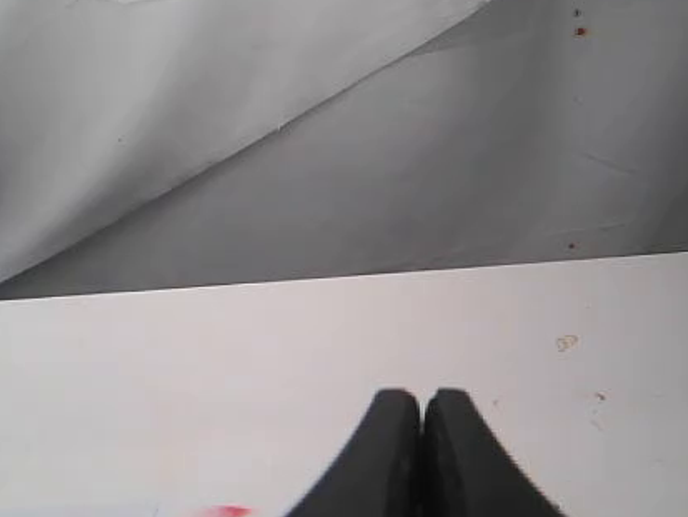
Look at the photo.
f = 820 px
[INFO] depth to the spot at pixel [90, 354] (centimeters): 62.8
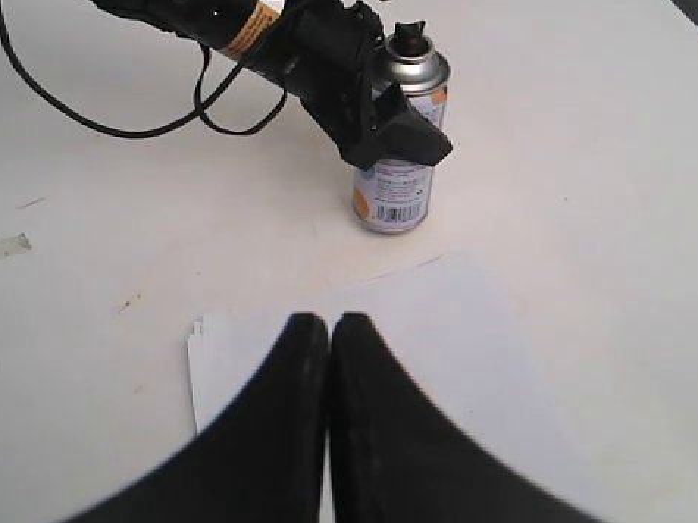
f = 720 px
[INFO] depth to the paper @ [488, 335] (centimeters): 49.7
